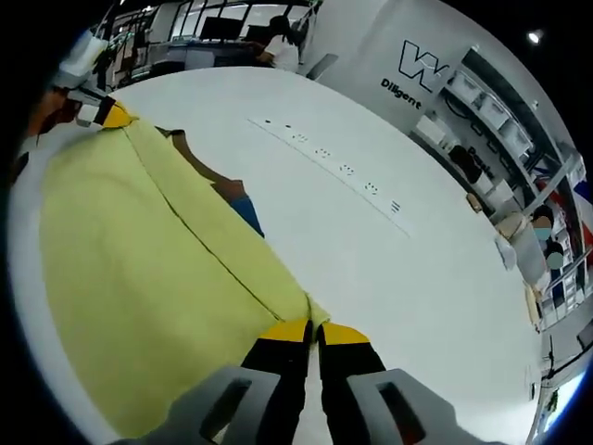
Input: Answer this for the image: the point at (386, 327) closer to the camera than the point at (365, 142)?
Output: Yes
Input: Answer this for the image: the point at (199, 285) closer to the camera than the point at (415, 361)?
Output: Yes
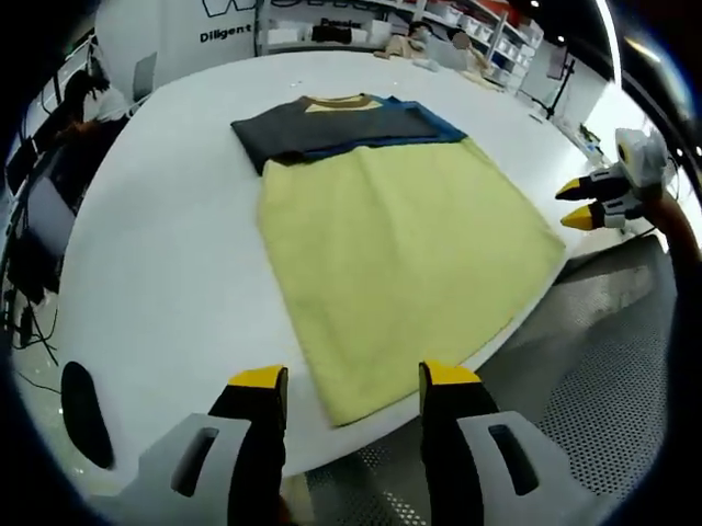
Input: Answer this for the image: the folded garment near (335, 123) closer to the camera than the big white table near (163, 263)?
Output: No
